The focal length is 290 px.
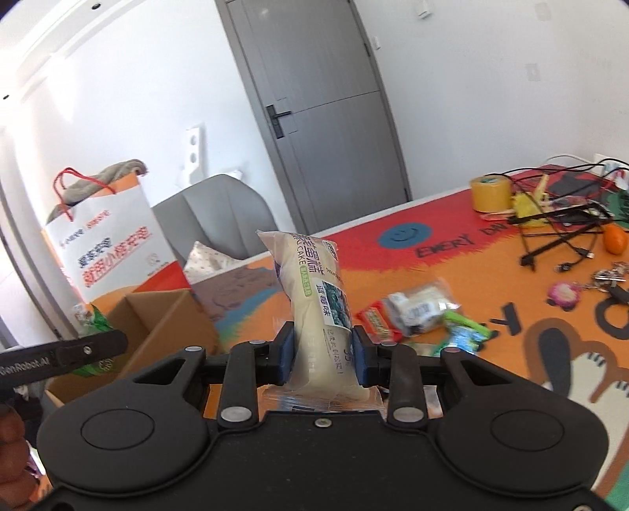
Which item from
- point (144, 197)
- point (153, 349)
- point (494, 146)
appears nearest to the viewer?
point (153, 349)

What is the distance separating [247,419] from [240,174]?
6.306ft

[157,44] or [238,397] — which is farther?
[157,44]

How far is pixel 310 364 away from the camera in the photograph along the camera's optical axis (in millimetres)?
116

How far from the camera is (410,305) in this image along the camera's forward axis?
0.287 meters

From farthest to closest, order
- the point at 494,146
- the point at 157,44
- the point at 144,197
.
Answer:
1. the point at 157,44
2. the point at 494,146
3. the point at 144,197

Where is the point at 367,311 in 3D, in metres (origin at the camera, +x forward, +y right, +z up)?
(0.320, 0.049, -0.058)

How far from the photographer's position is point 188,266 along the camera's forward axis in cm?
87.6

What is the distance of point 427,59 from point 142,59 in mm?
1796

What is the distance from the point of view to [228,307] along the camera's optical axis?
0.456 meters

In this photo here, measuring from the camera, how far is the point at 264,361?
3.75 inches

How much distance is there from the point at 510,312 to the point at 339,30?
78.60 inches

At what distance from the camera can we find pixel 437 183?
5.023 ft

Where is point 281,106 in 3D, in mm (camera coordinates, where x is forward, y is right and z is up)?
(1691, -265, 980)

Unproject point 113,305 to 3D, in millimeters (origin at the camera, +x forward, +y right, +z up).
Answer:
(421, -373, -82)

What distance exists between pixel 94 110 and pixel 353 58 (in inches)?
74.06

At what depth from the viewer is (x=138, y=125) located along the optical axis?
1.568m

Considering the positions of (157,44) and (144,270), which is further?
(157,44)

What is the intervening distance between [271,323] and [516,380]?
35.0 centimetres

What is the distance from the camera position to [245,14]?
1.368 metres

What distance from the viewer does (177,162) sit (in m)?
1.732

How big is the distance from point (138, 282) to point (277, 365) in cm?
48.1

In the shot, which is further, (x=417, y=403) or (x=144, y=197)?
(x=144, y=197)
